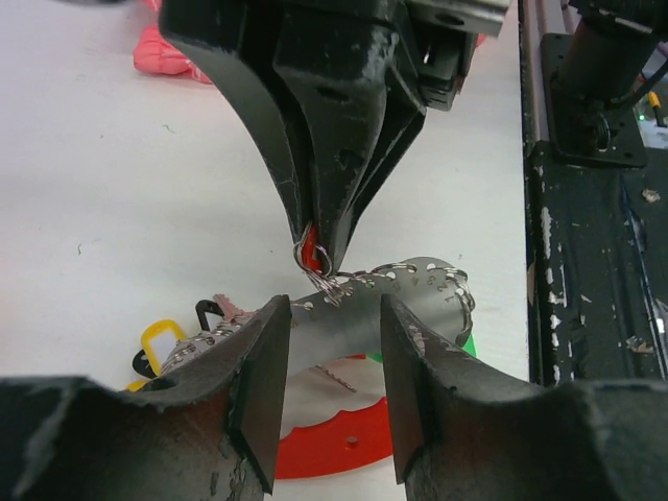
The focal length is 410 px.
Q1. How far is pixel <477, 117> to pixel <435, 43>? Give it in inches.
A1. 10.8 inches

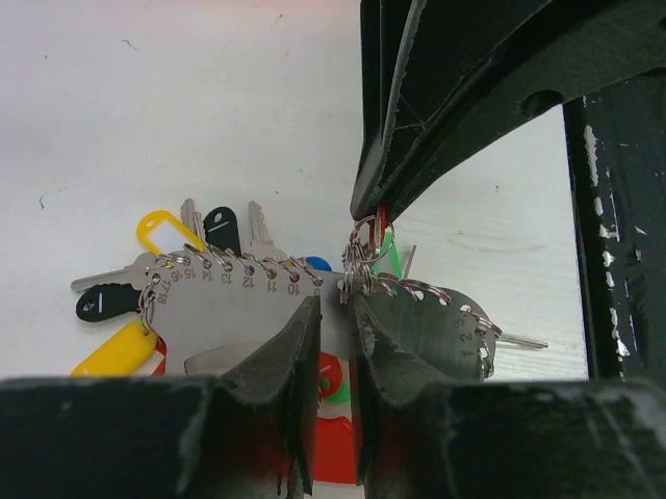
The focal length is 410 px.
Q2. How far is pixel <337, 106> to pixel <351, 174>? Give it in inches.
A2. 2.1 inches

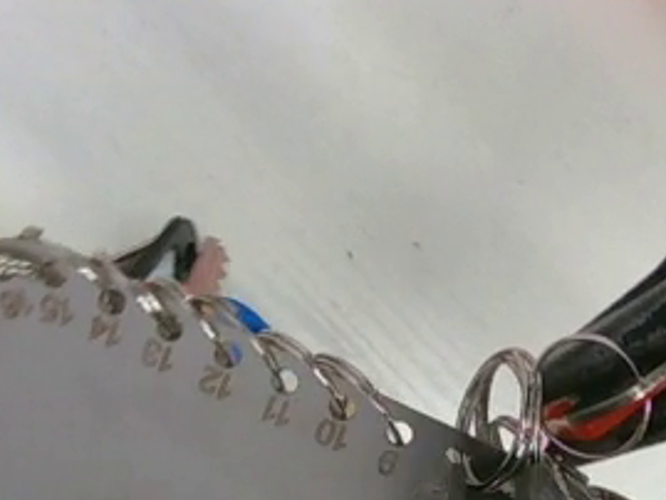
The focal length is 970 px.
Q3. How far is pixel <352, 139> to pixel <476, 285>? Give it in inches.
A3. 2.0 inches

